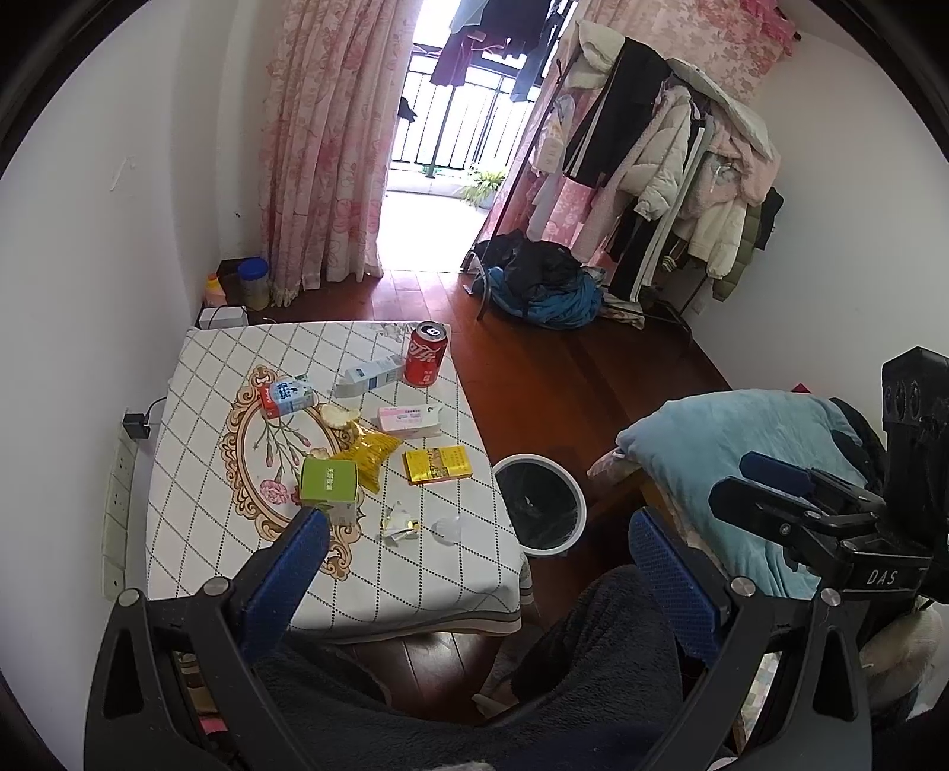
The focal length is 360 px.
Checking the loaded clothes rack against the blue blanket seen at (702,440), the farther from the camera turns out to be the loaded clothes rack.
The distance from the low table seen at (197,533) to the red cola can seen at (424,355) is 18.0 inches.
Between the green box seen at (328,480) and the pink curtain, the one lying at greater depth is the pink curtain.
From the look of it, the gold packet is 21.7 inches from the camera.
In the real world, the longest dimension of the red cola can is about 4.8 inches.
The red cola can measures 2.4 inches across.
